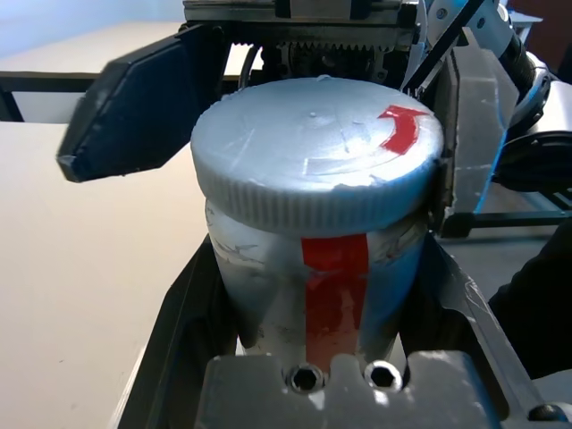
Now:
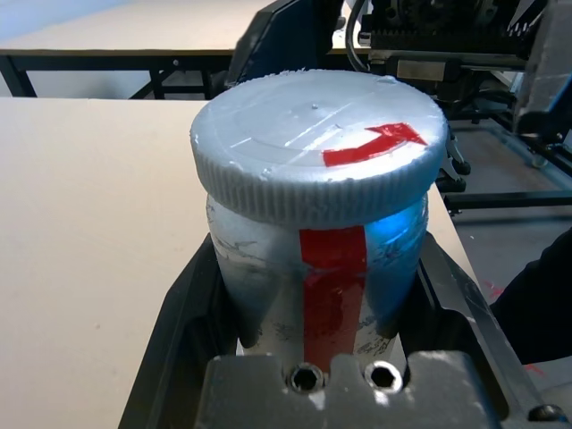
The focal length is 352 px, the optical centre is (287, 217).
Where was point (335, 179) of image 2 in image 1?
moved
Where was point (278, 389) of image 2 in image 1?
on the gripper
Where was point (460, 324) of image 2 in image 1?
on the gripper
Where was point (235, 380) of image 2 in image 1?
on the gripper
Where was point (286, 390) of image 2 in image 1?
on the gripper
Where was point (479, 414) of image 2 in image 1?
on the gripper
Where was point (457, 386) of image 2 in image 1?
on the gripper
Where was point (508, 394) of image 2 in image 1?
on the gripper
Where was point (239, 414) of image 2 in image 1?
on the gripper
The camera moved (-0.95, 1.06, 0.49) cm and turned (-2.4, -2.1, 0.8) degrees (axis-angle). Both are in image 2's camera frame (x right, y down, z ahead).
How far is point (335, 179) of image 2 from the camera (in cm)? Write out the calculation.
Same point in image 1: it moved, so can't triangulate
Depth ≈ 6.4 cm
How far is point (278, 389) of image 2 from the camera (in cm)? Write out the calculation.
Same point in image 1: it moves with the camera, so can't triangulate
Depth ≈ 6.6 cm
